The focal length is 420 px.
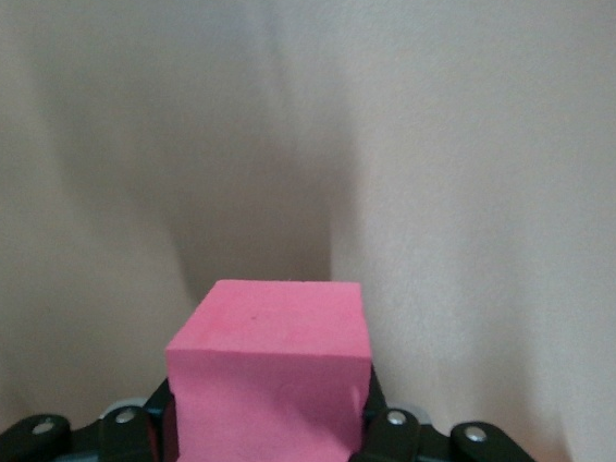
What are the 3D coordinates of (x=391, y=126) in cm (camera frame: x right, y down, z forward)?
(3.9, -4.9, 20.0)

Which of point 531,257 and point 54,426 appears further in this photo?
point 531,257

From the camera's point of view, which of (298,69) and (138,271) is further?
(138,271)

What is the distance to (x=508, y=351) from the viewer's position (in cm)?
22.3

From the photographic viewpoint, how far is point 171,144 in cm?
20.5

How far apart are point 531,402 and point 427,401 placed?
56 mm

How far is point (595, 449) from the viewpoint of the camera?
0.767 ft

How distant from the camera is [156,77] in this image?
0.198m

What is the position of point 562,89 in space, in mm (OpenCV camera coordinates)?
(117, -65, 194)

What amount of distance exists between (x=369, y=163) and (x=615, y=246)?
129 mm

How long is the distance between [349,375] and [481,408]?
0.151 meters

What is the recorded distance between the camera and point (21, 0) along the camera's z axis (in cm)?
19.3

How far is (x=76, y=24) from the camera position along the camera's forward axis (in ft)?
0.638

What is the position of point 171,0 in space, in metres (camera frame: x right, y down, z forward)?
(-0.062, -0.105, 0.191)

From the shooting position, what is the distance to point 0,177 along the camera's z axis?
0.694 feet

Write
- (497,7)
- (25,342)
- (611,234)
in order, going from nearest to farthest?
1. (497,7)
2. (611,234)
3. (25,342)

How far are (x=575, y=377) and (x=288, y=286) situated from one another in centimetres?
17.0

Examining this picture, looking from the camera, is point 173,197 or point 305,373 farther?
point 173,197

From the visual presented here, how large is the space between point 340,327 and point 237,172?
0.104 metres

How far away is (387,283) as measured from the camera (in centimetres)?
21.7

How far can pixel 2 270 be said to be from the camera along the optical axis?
223mm

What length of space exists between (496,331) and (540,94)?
0.119 metres

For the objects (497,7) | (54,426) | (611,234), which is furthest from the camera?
(611,234)
